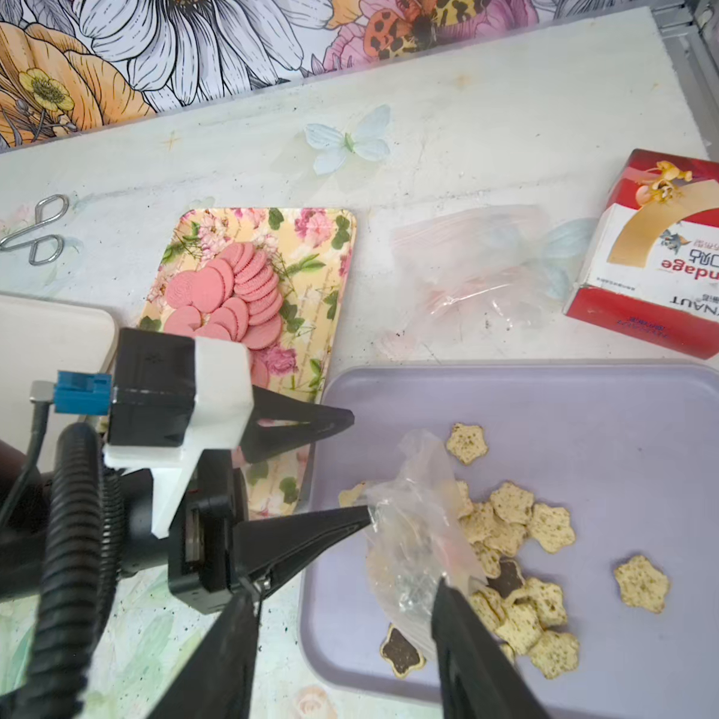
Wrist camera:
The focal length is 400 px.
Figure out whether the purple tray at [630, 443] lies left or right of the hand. right
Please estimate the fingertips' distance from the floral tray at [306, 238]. about 37.6 cm
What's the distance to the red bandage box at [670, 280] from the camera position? about 28.9 cm
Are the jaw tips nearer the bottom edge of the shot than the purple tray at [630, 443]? yes
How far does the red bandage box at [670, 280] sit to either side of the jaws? right: 23.1 cm
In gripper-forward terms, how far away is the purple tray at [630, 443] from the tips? about 18.1 cm
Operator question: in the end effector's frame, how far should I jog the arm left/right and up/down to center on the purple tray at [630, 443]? right: 20.5 cm, down: 8.4 cm
